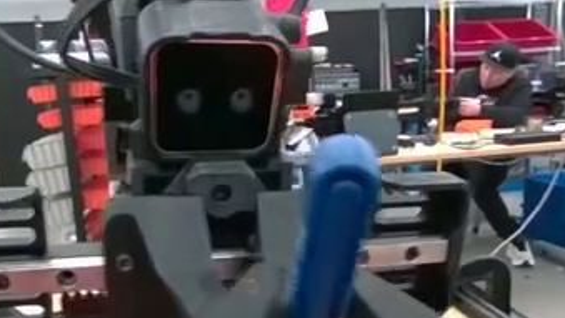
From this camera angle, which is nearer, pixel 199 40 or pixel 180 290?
pixel 180 290

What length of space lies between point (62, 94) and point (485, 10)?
13.584 ft

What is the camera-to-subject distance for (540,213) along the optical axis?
3278 millimetres

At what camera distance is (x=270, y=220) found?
0.540 feet

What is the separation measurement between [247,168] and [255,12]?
55mm

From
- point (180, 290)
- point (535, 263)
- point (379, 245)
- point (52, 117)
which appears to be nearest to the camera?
point (180, 290)

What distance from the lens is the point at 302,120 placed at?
7.594ft

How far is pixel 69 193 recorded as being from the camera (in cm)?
251.3

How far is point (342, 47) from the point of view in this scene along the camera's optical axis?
4986 mm

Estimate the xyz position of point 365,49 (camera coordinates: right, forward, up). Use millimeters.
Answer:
(746, 5025, 992)

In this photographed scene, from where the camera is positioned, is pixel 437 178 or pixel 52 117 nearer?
pixel 437 178

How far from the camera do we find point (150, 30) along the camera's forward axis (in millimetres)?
179

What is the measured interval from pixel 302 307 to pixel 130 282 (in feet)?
0.299

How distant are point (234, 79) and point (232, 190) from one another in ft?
0.127

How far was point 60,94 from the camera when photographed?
95.78 inches

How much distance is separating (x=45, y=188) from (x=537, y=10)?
4752mm

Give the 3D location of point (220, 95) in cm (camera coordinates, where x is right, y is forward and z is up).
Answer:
(-2.2, 19.0, 2.2)

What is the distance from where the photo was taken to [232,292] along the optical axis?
0.089m

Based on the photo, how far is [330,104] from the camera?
7.629 ft

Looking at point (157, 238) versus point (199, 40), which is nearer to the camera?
point (157, 238)

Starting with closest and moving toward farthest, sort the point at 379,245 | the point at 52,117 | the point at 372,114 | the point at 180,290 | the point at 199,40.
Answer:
the point at 180,290, the point at 199,40, the point at 379,245, the point at 372,114, the point at 52,117

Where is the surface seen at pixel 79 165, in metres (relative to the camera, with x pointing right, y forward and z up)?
(-0.958, 2.480, -0.032)

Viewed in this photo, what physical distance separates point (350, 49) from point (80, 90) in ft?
10.017
